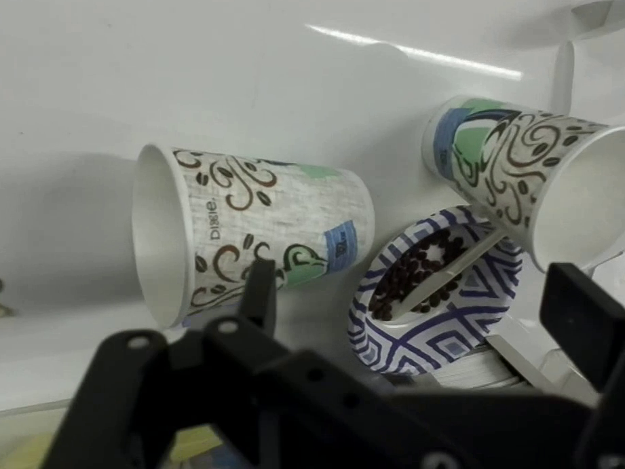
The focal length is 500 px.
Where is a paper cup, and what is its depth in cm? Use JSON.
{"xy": [230, 210], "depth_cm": 22.2}
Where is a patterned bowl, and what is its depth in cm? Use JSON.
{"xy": [408, 345], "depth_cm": 40.8}
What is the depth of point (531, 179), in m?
0.252
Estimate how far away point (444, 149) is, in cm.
31.7
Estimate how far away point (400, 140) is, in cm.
33.1
